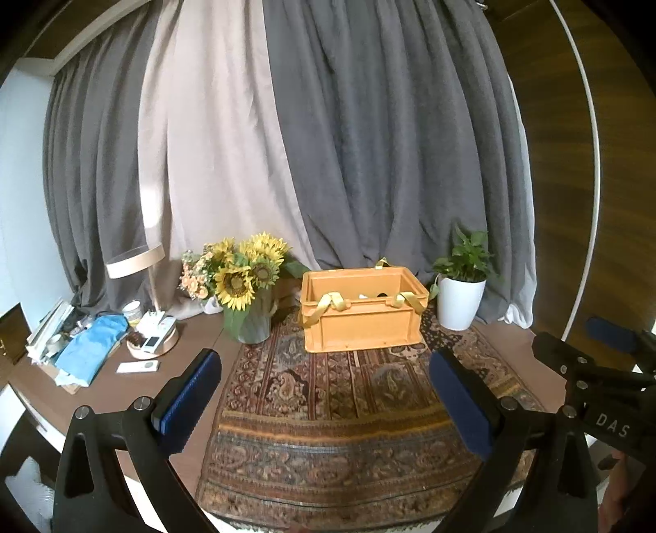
What's the distance to the spot at (461, 255) from the camera position? Give it in m. About 0.554m.
am i right that the spot at (311, 243) is further from camera than the spot at (134, 379) Yes.
Between the spot at (208, 266) and the spot at (442, 299), which is nearer the lens? The spot at (208, 266).
